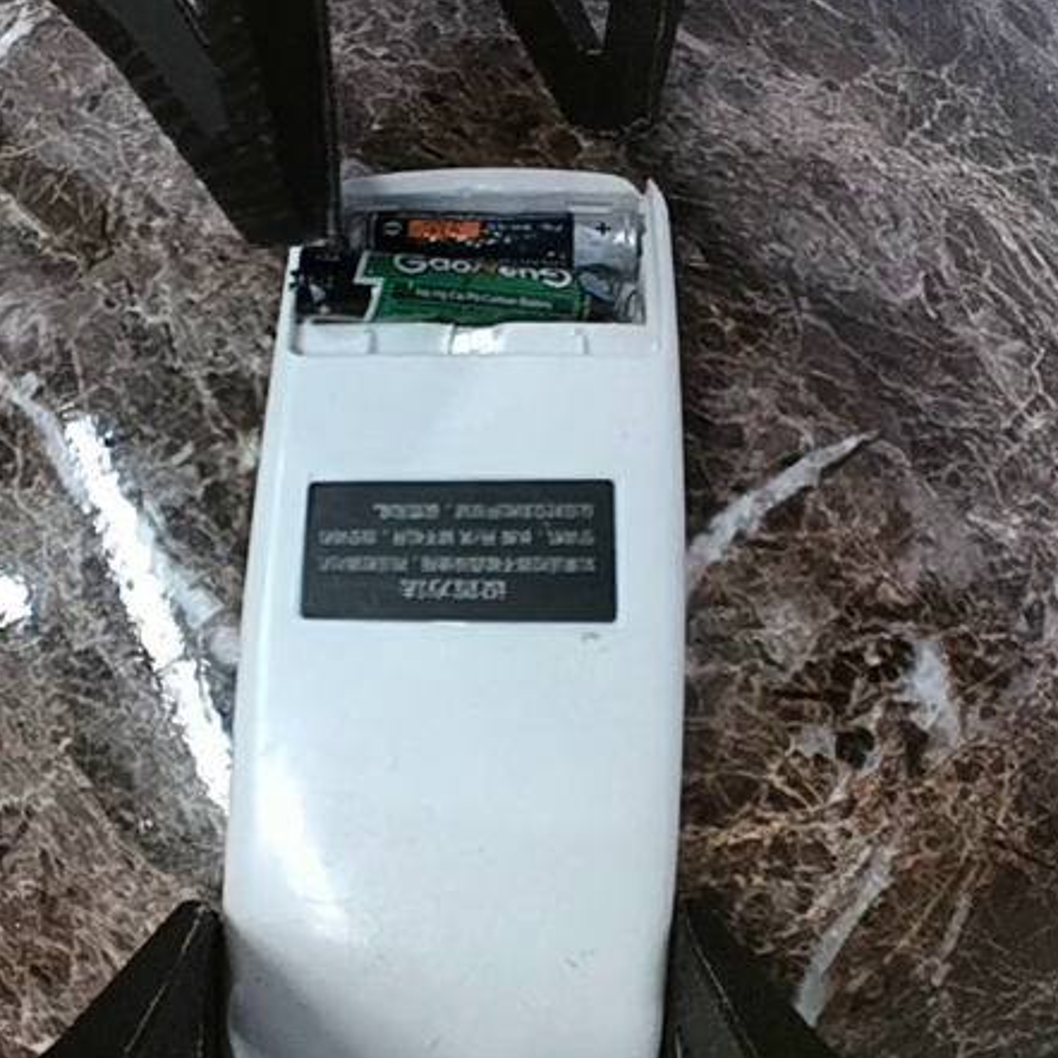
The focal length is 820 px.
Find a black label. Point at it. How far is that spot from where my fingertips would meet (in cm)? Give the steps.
Where the fingertips would meet: pixel (440, 944), depth ≈ 9.4 cm
Black label: pixel (463, 551), depth ≈ 9.5 cm
Forward = object depth - fingertip depth = 9.5 - 9.4 = 0.1 cm
Right of the fingertips ≈ 0.3 cm
Down from the fingertips ≈ -4.9 cm
Total distance = √(forward² + right² + down²) = √(0.1² + 0.3² + (-4.9)²) = 4.9 cm
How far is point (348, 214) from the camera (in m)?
0.11
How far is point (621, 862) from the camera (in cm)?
8.4
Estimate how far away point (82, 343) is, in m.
0.13
